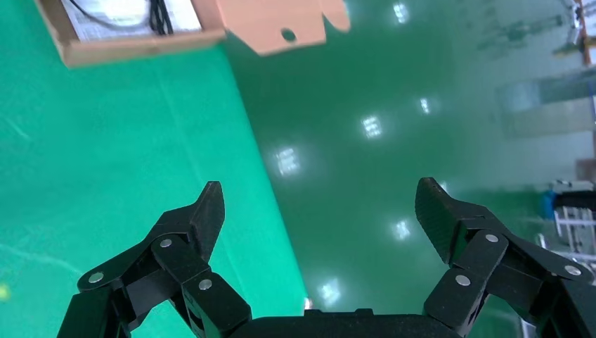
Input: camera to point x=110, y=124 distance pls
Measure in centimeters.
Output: 34.4 centimeters.
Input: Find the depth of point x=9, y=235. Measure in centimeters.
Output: 28.3 centimeters.
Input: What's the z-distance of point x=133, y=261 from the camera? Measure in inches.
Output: 3.7 inches.
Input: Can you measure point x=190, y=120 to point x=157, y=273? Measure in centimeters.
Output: 33.7 centimeters.
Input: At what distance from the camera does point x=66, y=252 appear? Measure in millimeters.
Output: 309 millimeters.
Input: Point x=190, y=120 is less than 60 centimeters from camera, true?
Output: Yes.
